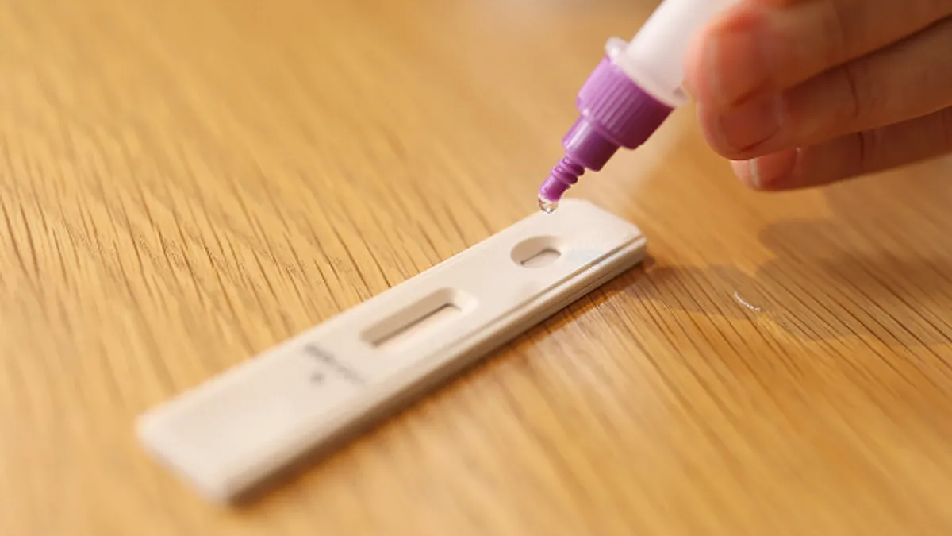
(1) Which is further off, the spot at pixel [894, 152] or the purple dropper nozzle?
Solution: The spot at pixel [894, 152]
(2) Would you say the white plastic test cassette sits under 340 mm away from the camera? Reply YES or NO.
Solution: YES
(3) Based on this photo, what's the distance between the white plastic test cassette at [385, 348] and the purple dropper nozzle at [601, 127]?
Solution: Roughly 39 mm
(4) depth of the spot at pixel [144, 333]
Solution: Roughly 150 mm
(5) Give an estimate of the distance between the spot at pixel [461, 346] and the spot at pixel [364, 326].
Solution: Roughly 12 mm
(6) In this picture, how far from the camera is the spot at pixel [461, 346]?
Solution: Roughly 150 mm
